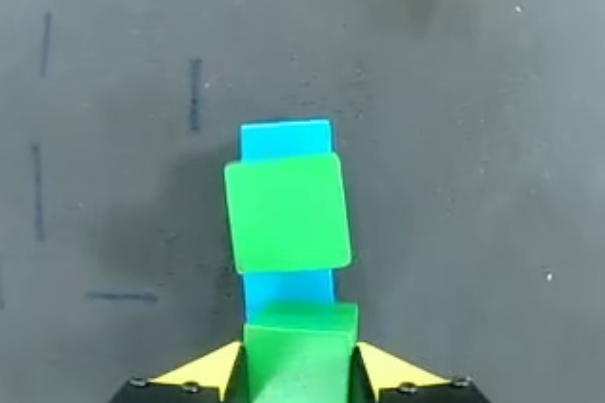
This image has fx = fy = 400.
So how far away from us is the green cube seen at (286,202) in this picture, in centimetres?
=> 10.2 centimetres
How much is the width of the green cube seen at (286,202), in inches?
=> 1.2 inches
